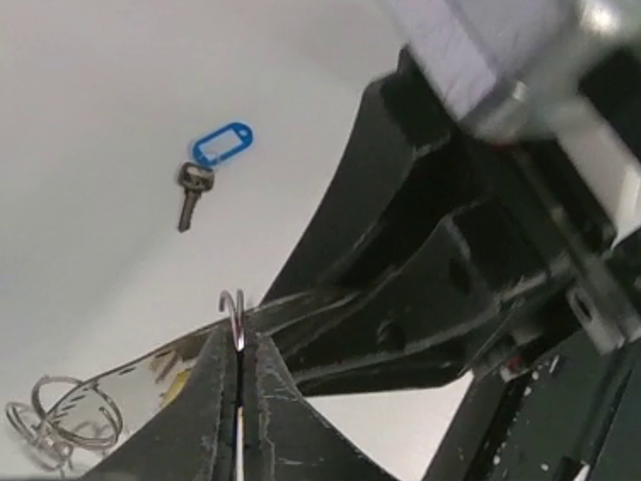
**how far is pixel (548, 330) from pixel (423, 437) in real life
Measure in millimetres.**
308 millimetres.

**is pixel (515, 123) closer than 40 millimetres to the camera
Write 1 for yes and 0 for no.**
0

**Give me the depth of pixel (628, 372). Measure in millimetres.**
531 millimetres.

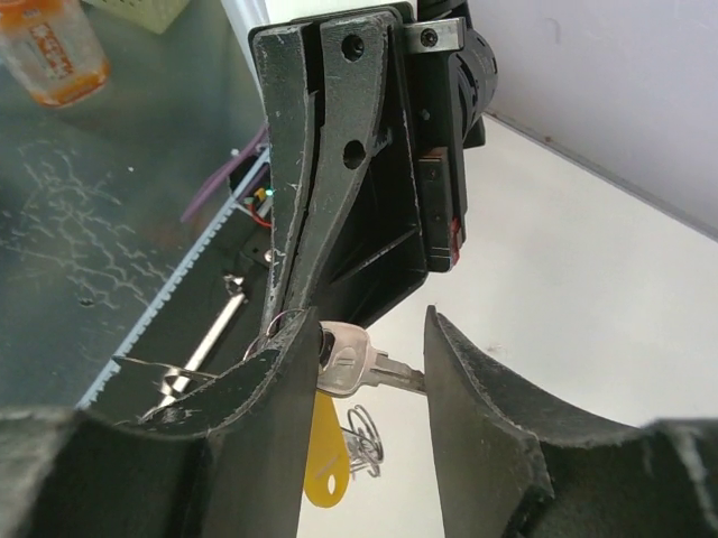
**how far is pixel (508, 219) from pixel (325, 67) in real life
Measure in millimetres.**
512 millimetres.

**is pixel (526, 203) closer than 1200 millimetres to the camera
Write 1 for yes and 0 for no.**
1

**Give me the depth of pixel (507, 89). Measure in millimetres.**
694 millimetres.

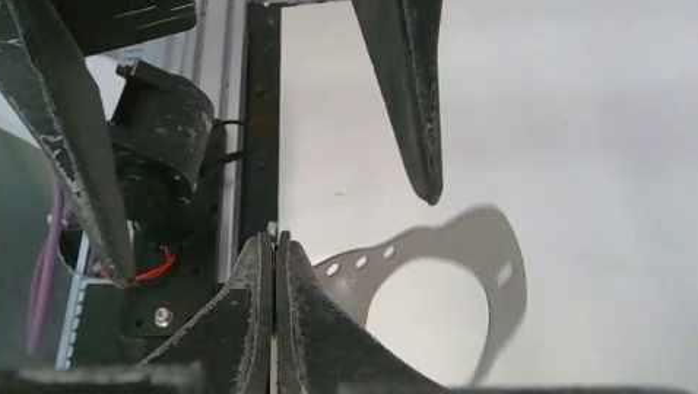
**how far is pixel (135, 153) from pixel (587, 184) in real life
Measure in millimetres.**
341 millimetres.

**is pixel (15, 51) closer than 80 millimetres to the camera
Write 1 for yes and 0 for no.**
0

**Give me the depth of pixel (587, 184). Measure in millimetres.**
507 millimetres.

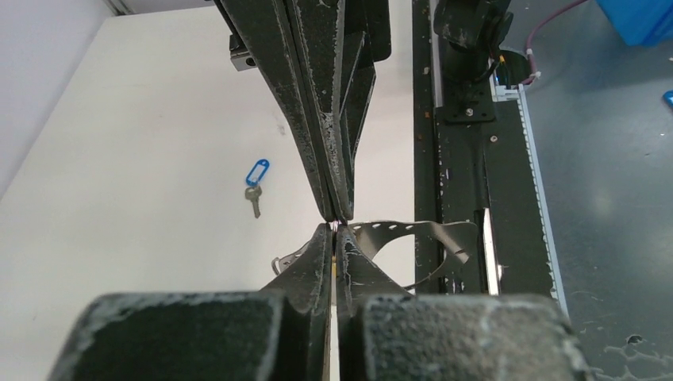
**how far is pixel (300, 108) from pixel (486, 144) in real life
Measure in millimetres.**
421 millimetres.

**is pixel (58, 265) closer than 230 millimetres to the camera
Write 1 for yes and 0 for no.**
0

**Give me the depth of pixel (167, 214). Measure in millimetres.**
521 millimetres.

